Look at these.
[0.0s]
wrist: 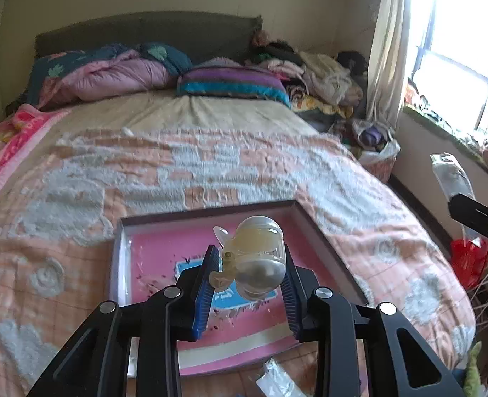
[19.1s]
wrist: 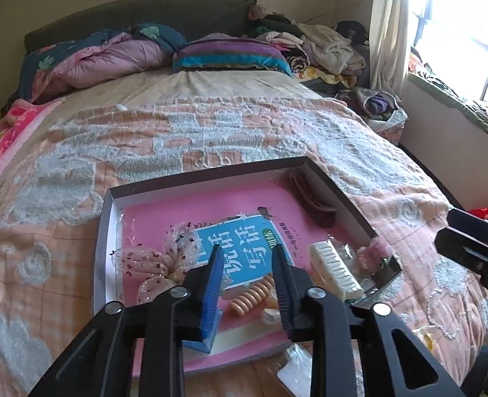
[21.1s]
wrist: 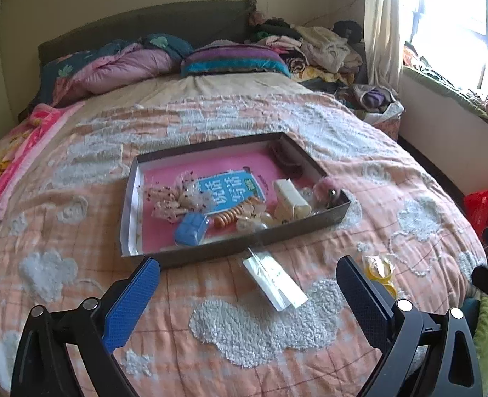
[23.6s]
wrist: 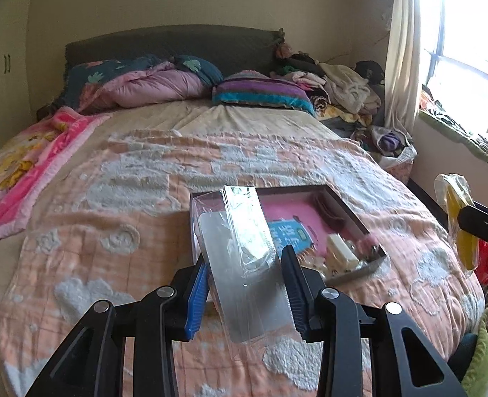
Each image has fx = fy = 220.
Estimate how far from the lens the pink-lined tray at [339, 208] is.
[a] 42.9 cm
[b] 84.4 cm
a
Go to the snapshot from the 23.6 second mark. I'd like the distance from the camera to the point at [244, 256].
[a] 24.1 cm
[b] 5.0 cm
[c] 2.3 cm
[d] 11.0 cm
d
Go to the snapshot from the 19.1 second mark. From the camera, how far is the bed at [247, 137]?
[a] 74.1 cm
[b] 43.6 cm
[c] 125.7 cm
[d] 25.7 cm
b
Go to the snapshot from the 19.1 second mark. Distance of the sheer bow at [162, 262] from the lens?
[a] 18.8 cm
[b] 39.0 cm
a
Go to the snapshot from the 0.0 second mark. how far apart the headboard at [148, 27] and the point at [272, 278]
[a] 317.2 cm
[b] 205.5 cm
b
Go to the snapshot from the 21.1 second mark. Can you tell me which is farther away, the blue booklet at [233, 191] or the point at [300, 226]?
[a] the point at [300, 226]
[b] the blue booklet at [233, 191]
b
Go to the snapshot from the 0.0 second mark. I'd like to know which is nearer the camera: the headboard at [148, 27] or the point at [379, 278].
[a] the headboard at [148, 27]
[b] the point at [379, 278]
b
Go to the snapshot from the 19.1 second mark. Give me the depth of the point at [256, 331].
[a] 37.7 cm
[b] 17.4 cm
b
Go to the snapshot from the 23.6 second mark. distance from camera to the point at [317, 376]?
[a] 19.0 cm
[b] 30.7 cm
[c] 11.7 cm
a
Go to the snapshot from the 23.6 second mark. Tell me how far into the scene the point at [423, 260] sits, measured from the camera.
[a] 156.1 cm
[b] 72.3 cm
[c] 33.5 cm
c
